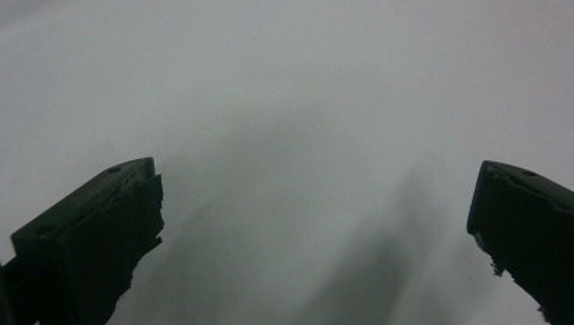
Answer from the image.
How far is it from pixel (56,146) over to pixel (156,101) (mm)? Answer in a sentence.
Measured in 3D, the distance from pixel (56,146) to pixel (156,101) is 39mm.
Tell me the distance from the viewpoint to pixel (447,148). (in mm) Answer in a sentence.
From the lens, pixel (447,148) is about 136mm away.
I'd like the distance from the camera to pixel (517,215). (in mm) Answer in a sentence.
The distance from the camera to pixel (517,215) is 73mm.
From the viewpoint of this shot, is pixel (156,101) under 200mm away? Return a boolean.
true
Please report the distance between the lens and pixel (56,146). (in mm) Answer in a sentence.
The z-distance from the camera to pixel (56,146) is 115mm.
